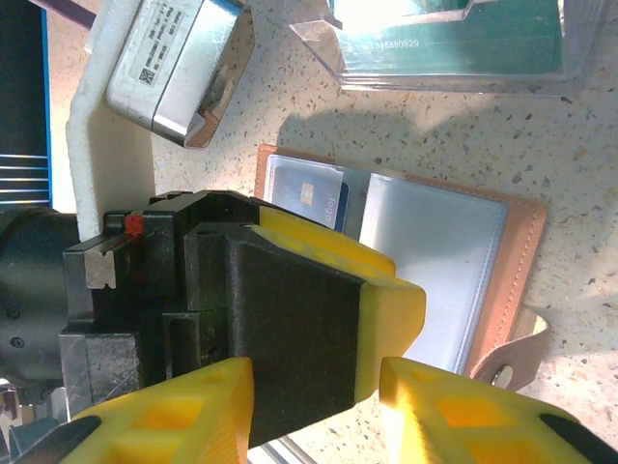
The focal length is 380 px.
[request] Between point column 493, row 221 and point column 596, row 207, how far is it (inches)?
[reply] about 1.3 in
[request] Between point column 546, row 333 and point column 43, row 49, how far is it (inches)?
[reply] about 26.7 in
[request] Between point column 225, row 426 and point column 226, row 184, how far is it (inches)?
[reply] about 8.5 in
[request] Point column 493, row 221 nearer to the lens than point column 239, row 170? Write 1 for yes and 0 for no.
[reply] 1
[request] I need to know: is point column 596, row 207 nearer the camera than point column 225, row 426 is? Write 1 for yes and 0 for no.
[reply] 0
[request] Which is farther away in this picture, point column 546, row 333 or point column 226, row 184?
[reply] point column 226, row 184
